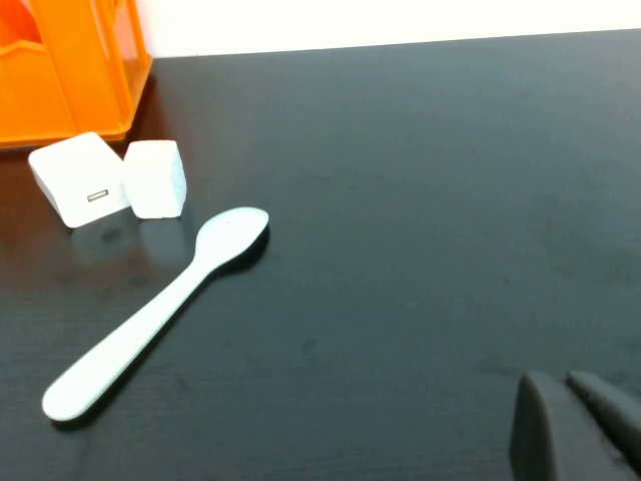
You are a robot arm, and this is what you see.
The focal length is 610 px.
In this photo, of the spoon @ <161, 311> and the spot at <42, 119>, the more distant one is the spot at <42, 119>.
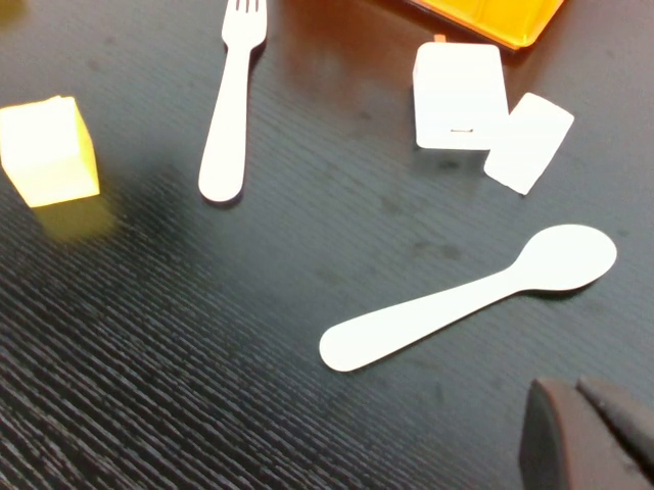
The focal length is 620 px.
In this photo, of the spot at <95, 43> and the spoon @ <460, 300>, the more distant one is the spot at <95, 43>.
